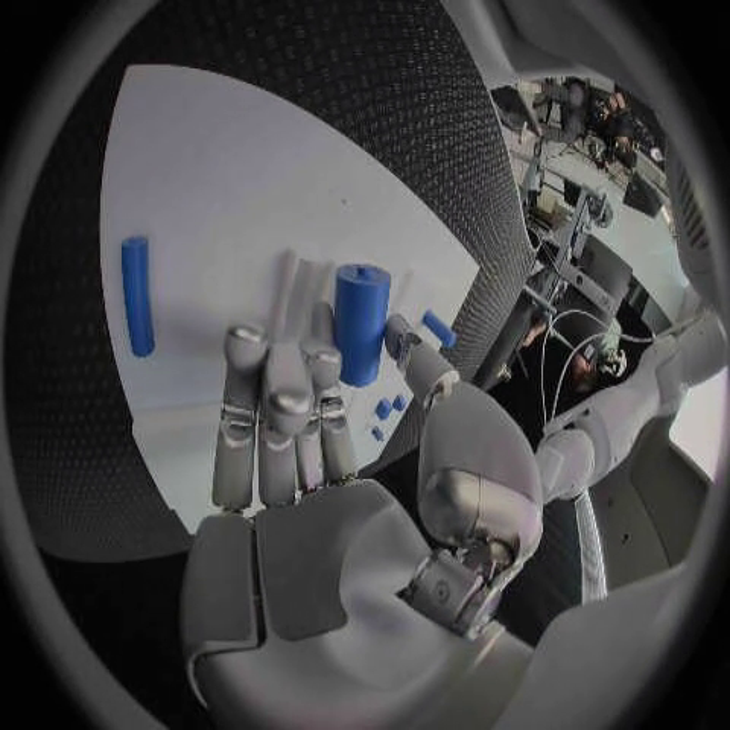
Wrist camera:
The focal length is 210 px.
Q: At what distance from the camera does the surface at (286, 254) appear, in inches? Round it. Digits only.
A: 5
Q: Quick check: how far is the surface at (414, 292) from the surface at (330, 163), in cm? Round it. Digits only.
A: 13
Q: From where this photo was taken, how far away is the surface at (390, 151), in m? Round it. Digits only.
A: 0.12
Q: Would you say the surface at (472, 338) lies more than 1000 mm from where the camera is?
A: No.
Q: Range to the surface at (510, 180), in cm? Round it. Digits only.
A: 20
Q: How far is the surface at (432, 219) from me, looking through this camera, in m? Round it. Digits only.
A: 0.17
